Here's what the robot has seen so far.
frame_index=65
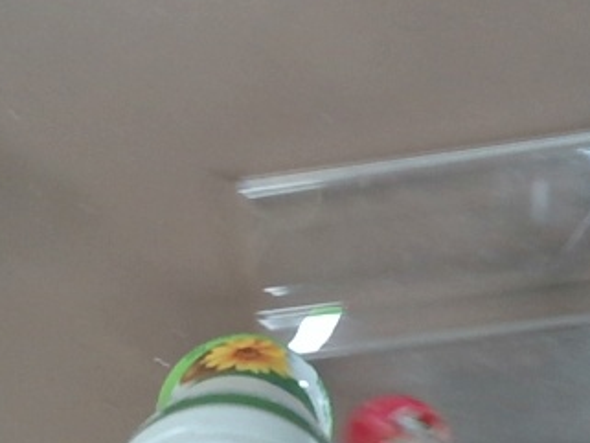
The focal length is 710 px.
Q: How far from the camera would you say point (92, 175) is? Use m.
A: 0.424
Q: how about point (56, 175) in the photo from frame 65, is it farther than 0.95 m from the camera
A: No.
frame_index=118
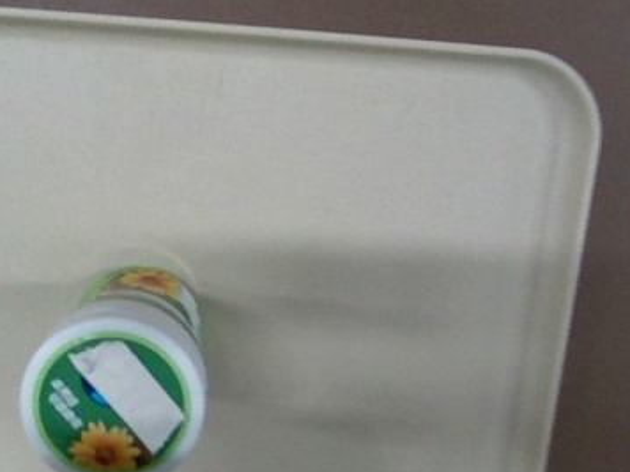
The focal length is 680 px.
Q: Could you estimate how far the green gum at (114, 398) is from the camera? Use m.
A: 0.191
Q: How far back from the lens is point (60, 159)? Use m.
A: 0.260
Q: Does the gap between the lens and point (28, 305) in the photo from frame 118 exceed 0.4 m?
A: No.
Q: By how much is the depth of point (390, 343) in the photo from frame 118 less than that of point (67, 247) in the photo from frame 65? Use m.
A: 0.140
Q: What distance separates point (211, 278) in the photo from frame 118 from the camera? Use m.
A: 0.276
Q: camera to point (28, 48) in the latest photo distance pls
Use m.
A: 0.252
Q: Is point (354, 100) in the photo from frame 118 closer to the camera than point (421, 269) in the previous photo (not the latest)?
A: Yes.
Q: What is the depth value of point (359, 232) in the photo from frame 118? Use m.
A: 0.283
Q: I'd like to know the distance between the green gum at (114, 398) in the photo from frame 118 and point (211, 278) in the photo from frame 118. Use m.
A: 0.091
